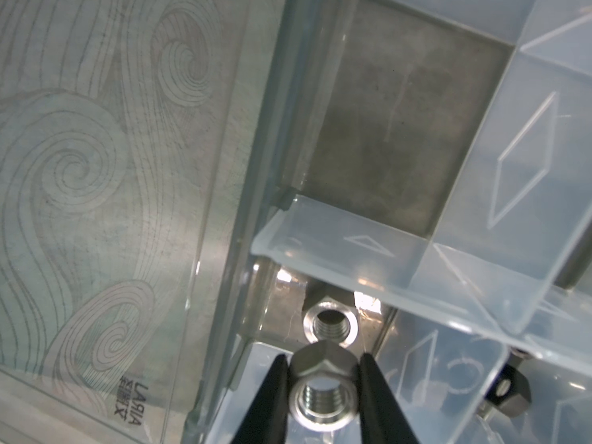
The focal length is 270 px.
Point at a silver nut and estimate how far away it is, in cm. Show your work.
Position in the image: (329, 310)
Edges: (302, 310), (356, 317)
Span in the image = sqrt((356 - 302)^2 + (317 - 310)^2) = 54 px
Physical span ≈ 2.4 cm
Depth = focal length * physical span / span in the image = 270 * 2.4 / 54 = 12.0 cm
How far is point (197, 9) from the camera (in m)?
0.10
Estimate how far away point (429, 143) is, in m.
0.10
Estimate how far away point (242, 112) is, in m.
0.11
